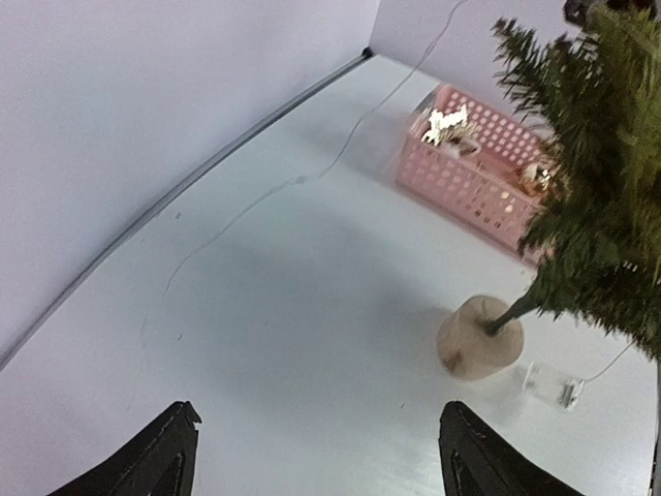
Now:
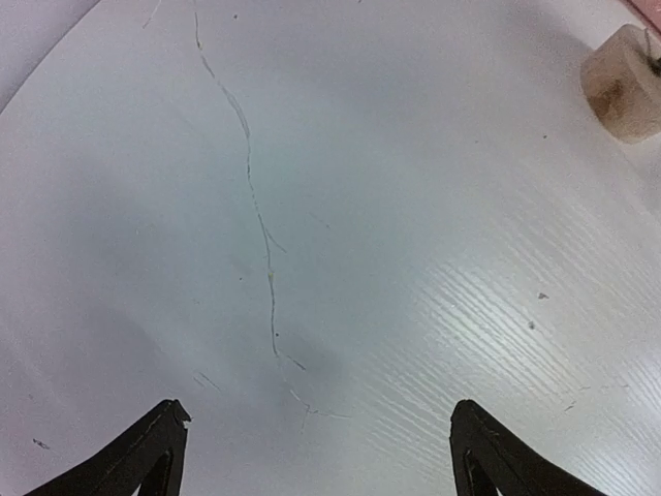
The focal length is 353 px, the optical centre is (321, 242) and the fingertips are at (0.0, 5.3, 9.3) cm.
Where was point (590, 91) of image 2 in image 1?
[442, 355]
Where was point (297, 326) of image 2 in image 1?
out of view
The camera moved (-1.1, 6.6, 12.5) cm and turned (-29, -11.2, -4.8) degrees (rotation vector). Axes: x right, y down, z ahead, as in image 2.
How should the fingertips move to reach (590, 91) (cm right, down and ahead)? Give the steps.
Match in image 1: (442, 355)
Lens distortion: too large to triangulate
Estimated depth ≈ 17.9 cm
Right of the camera ≈ 18.7 cm
Down from the camera ≈ -10.5 cm
Offset = (right, down, depth) − fingertips = (18.7, -10.5, 17.9) − (0.0, 5.3, 9.3) = (18.7, -15.8, 8.6) cm
Between the fingers? no
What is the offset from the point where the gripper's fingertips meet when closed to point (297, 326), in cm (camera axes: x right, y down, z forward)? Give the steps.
Match in image 1: out of view, so can't triangulate
Estimated depth ≈ 16.5 cm
Right of the camera = (x − centre x) × depth / focal length = (297 − 321) × 16.5 / 353 = -1.1 cm
Down from the camera = (y − centre y) × depth / focal length = (326 − 242) × 16.5 / 353 = 3.9 cm
Offset = (right, down, depth) − fingertips = (-1.1, 3.9, 16.5) − (0.0, 5.3, 9.3) = (-1.1, -1.4, 7.2) cm
Between the fingers? no
